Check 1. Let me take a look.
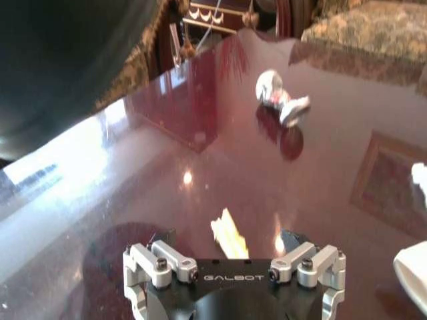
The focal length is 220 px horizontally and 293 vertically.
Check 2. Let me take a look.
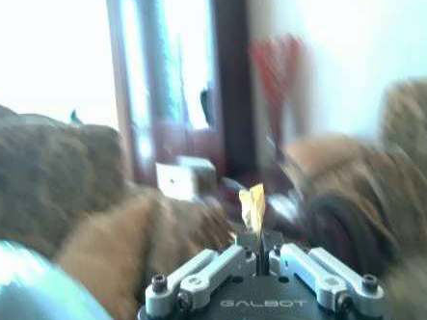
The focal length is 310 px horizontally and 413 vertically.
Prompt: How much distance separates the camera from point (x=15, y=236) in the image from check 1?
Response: ~28.0 cm.

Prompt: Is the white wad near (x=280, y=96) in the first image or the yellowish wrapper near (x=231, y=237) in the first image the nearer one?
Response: The yellowish wrapper.

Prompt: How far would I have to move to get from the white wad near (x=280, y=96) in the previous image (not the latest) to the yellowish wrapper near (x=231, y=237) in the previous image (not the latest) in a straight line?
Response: ~25.4 cm.

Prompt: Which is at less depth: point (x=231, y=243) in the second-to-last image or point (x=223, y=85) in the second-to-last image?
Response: Point (x=231, y=243) in the second-to-last image.

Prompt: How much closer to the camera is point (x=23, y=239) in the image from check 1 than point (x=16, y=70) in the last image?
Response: 288.0 cm.

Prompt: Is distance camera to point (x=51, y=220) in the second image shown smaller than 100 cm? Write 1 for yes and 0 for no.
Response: 0

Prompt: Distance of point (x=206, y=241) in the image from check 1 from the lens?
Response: ~26.8 cm.

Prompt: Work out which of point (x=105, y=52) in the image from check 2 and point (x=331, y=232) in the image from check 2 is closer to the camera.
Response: Point (x=331, y=232) in the image from check 2.

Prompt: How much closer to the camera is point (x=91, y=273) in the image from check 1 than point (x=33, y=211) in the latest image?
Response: 113.7 cm.

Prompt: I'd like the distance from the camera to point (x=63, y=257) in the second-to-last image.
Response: ~26.1 cm.

